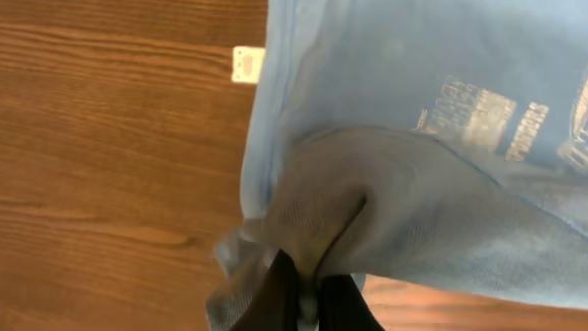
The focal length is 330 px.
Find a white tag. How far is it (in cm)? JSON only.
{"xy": [247, 56], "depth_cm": 24.6}
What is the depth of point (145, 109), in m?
0.269
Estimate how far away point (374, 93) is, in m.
0.226
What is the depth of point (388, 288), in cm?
26.3
